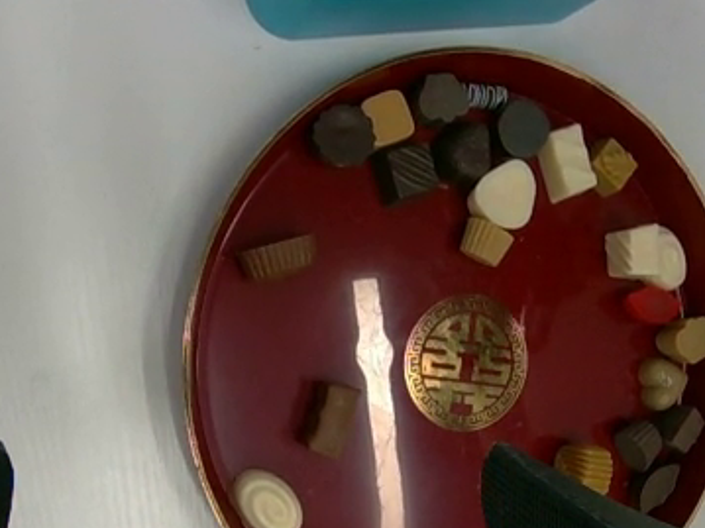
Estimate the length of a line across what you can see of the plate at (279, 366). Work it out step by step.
Actual span ~ 29.5 cm
Edge pixels: (225, 525), (684, 168)
Apparent span = sqrt((684 - 225)**2 + (525 - 168)**2) = 581 px
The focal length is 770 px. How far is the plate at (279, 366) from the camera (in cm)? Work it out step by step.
Distance = focal length * actual span / apparent span = 770 * 29.5 / 581 = 39.1 cm
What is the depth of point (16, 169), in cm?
33.3
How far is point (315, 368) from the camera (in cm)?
37.1
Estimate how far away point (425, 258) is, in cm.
38.2
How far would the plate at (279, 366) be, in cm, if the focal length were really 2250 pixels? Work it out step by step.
Distance = focal length * actual span / apparent span = 2250 * 29.5 / 581 = 114.2 cm
